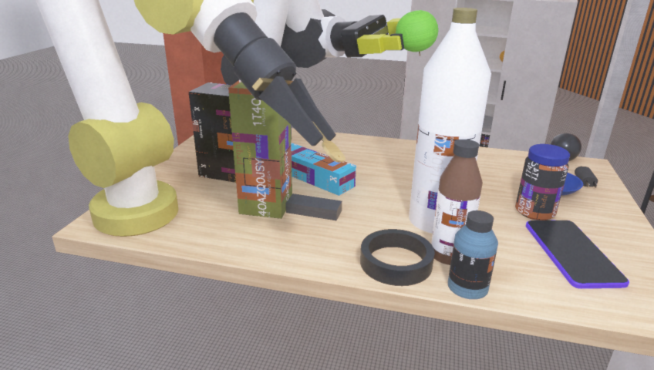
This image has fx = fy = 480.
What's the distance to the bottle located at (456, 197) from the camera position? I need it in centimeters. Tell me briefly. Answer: It's about 60.4 centimeters away.
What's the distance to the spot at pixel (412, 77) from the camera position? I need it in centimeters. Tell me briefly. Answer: I'd estimate 258.4 centimeters.
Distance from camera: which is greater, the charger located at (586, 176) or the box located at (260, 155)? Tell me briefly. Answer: Farther: the charger
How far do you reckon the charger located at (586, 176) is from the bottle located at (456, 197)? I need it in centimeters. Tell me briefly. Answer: 39.0 centimeters or so.
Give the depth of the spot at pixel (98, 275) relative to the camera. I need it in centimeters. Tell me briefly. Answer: About 184.5 centimeters from the camera.
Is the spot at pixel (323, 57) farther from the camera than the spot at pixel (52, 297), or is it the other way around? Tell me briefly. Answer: The spot at pixel (52, 297).
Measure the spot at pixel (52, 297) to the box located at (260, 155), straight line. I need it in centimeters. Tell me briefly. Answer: Somewhere around 142.3 centimeters.
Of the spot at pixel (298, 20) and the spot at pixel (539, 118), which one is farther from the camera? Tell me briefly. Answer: Farther: the spot at pixel (539, 118)
